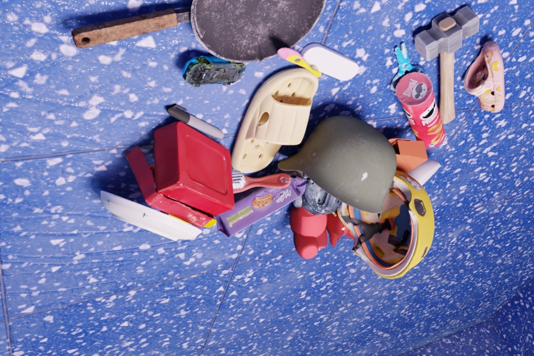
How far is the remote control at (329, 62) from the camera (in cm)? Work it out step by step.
Edge pixels: (302, 49), (356, 74)
True size across the view: about 10.5 cm
Size in the image = sqrt((356 - 302)^2 + (74 - 49)^2) = 60 px
Focal length: about 570 px
Distance from the camera = focal length * true size / size in the image = 570 * 10.5 / 60 = 99.8 cm
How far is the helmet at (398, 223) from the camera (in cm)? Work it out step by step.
Edge pixels: (354, 252), (431, 204)
True size across the view: about 19.8 cm
Size in the image = sqrt((431 - 354)^2 + (252 - 204)^2) = 91 px
Distance from the camera = focal length * true size / size in the image = 570 * 19.8 / 91 = 124.0 cm
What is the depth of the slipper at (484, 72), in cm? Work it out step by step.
Edge pixels: (488, 40), (490, 111)
True size across the view: about 15.2 cm
Size in the image = sqrt((490 - 488)^2 + (111 - 40)^2) = 71 px
Distance from the camera = focal length * true size / size in the image = 570 * 15.2 / 71 = 122.0 cm
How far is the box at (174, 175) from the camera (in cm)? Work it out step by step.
Edge pixels: (126, 156), (230, 156)
True size across the view: about 17.7 cm
Size in the image = 230 - 126 = 104 px
Distance from the camera = focal length * true size / size in the image = 570 * 17.7 / 104 = 97.0 cm
